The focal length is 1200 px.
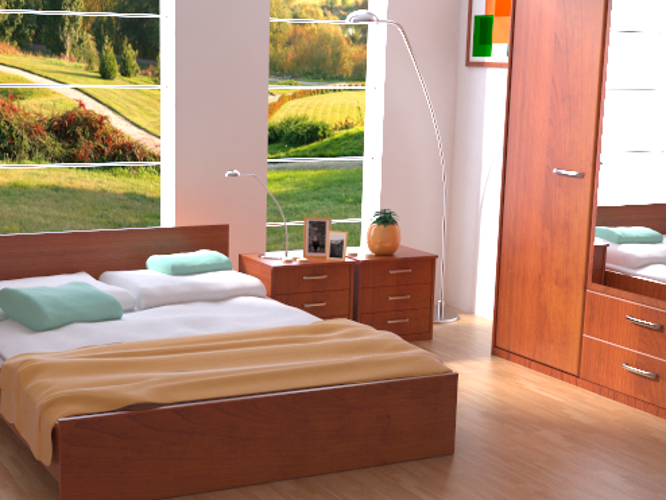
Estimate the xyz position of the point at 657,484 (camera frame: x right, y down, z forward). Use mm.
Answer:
(1073, 778, 3980)

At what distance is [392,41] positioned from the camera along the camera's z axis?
21.0 feet

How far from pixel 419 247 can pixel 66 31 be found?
2753 mm

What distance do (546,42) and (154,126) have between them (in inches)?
135

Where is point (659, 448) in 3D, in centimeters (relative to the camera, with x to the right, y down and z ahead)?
(118, 72, 437)

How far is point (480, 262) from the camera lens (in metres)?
6.53

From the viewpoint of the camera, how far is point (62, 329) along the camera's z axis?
455 centimetres

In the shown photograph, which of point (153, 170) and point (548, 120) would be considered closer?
point (548, 120)

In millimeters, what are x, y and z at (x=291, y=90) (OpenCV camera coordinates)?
(-283, -1077, 8191)

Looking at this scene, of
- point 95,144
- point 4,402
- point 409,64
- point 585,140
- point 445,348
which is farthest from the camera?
point 95,144

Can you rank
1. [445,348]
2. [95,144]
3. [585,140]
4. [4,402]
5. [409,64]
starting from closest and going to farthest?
1. [4,402]
2. [585,140]
3. [445,348]
4. [409,64]
5. [95,144]

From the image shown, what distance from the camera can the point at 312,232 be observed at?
573 cm

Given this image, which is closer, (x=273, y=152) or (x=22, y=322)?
(x=22, y=322)

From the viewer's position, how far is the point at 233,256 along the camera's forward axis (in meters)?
6.15

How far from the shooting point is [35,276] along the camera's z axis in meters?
5.40

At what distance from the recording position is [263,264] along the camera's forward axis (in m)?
5.55

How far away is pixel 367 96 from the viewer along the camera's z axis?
21.6 ft

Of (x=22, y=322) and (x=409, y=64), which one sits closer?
(x=22, y=322)

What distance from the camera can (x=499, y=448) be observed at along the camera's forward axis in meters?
4.31

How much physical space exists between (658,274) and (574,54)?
102 centimetres

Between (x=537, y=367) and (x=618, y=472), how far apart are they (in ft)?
4.40

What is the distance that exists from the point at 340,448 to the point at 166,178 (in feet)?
8.00

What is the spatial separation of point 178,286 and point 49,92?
2978mm
